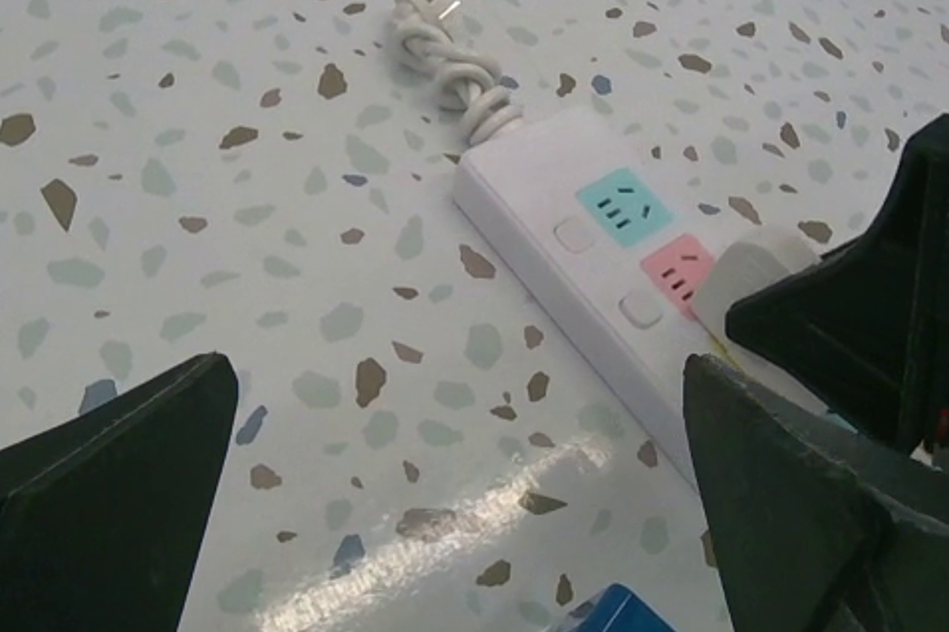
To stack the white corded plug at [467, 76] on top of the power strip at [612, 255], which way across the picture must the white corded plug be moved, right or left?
right
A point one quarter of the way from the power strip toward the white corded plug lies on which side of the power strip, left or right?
left
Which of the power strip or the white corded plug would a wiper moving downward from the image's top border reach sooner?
the white corded plug
